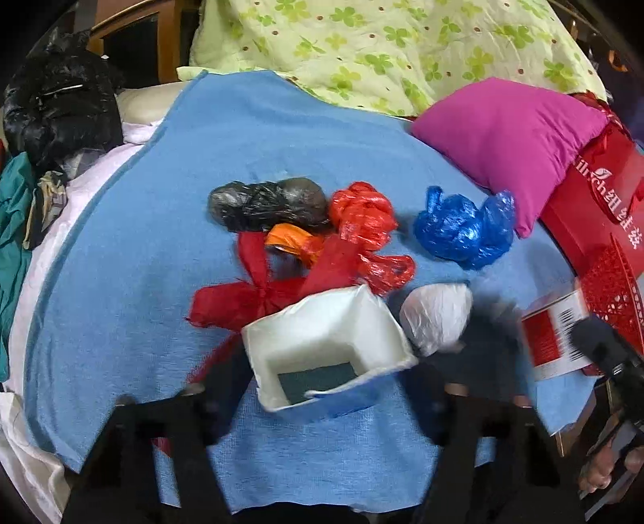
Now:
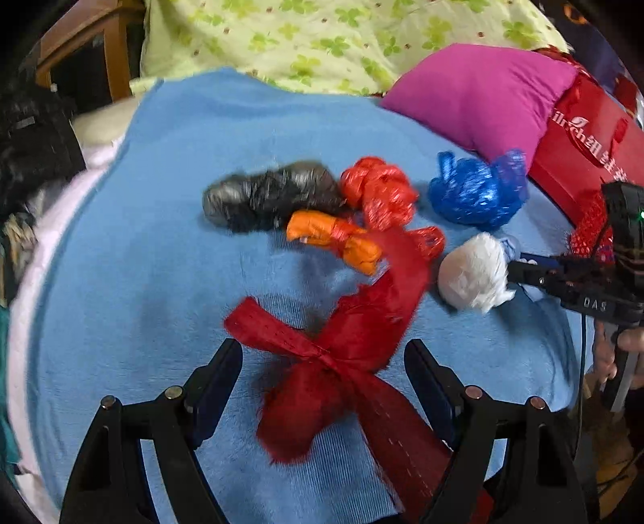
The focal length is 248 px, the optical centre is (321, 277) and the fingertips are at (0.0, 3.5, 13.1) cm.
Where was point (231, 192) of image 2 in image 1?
[229, 196]
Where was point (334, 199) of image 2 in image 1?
[318, 216]
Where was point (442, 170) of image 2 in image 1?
[428, 204]
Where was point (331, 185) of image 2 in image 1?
[320, 203]
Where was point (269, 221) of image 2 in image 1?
[258, 227]
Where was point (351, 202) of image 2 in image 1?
[333, 221]
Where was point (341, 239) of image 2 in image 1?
[308, 252]
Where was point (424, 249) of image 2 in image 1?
[389, 276]
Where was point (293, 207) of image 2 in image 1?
[278, 218]
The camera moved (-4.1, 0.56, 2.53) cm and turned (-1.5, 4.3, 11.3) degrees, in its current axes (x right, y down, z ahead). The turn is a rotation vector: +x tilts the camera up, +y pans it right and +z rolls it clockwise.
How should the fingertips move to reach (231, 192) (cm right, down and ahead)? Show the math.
Same point in image 1: (229, 196)
Lens distortion: too large to triangulate
Estimated depth ≈ 16.5 cm
Right of the camera ≈ -6.6 cm
Down from the camera ≈ -6.2 cm
From the fingertips = (right, down, depth) − fingertips = (-6.6, -6.2, 16.5) − (0.0, 3.5, 13.1) = (-6.6, -9.7, 3.4) cm
Would closing now pinch that exact spot? no
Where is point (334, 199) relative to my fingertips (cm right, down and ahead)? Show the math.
Same point in image 1: (318, 216)
Lens distortion: small
With the camera's turn undone = (318, 216) rotated by (1.5, -4.3, -11.3) degrees = (287, 212)
Disparity in x = 287 − 334 = -47 px
Pixels from centre = 287 − 321 = -34 px
Depth = (focal length × move right − pixels from centre × move ahead) / disparity = (248 × (-4.1) − (-34) × 2.53) / (-47) = (-1016.8 − (-86.02)) / (-47) = -930.78 / (-47) = 19.8 cm
Right of the camera ≈ 1.1 cm
Down from the camera ≈ -6.5 cm
From the fingertips = (right, down, depth) − fingertips = (1.1, -6.5, 19.8) − (0.0, 3.5, 13.1) = (1.1, -10.0, 6.7) cm
Would closing now pinch that exact spot? no
